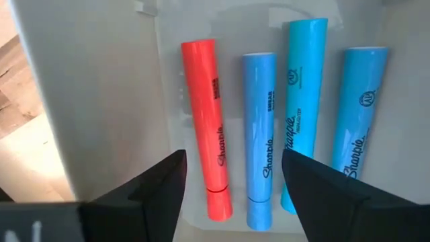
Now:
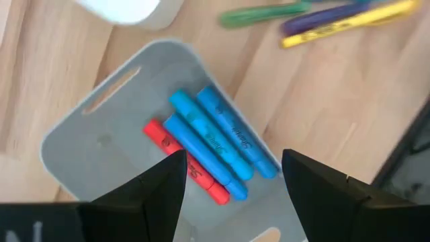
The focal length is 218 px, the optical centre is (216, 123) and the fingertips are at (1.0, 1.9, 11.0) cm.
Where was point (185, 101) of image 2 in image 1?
[320, 46]
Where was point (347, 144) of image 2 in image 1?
out of view
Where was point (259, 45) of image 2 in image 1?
out of view
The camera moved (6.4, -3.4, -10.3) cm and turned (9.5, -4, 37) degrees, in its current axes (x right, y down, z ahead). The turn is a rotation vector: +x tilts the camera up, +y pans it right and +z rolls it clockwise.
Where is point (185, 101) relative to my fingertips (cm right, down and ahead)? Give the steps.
In image 1: (320, 46)
Lens distortion: small
Without the rotation = (320, 46) rotated by (-9.5, 4, -37) degrees = (276, 32)
Disparity in x = 276 - 185 = 91 px
Pixels from centre = 276 - 216 = 60 px
Depth = (focal length * move right - pixels from centre * move ahead) / disparity = (218 * 6.4 - 60 * (-10.3)) / 91 = (1395.2 - (-618)) / 91 = 2013.2 / 91 = 22.1 cm
Right of the camera = (x - centre x) * depth / focal length = (185 - 216) * 22.1 / 218 = -3.1 cm
Down from the camera = (y - centre y) * depth / focal length = (101 - 123) * 22.1 / 218 = -2.2 cm
From the fingertips = (right, down, depth) - fingertips = (-3.1, -2.2, 22.1) - (1.0, 1.9, 11.0) = (-4.1, -4.1, 11.1) cm
Between the fingers? no
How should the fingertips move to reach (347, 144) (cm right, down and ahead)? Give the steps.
In image 1: out of view, so can't triangulate
Depth by eye: about 25.0 cm
Right of the camera = (x - centre x) * depth / focal length = (347 - 216) * 25.0 / 218 = 15.0 cm
Down from the camera = (y - centre y) * depth / focal length = (144 - 123) * 25.0 / 218 = 2.4 cm
From the fingertips = (right, down, depth) - fingertips = (15.0, 2.4, 25.0) - (1.0, 1.9, 11.0) = (14.0, 0.5, 14.0) cm
Between the fingers? no
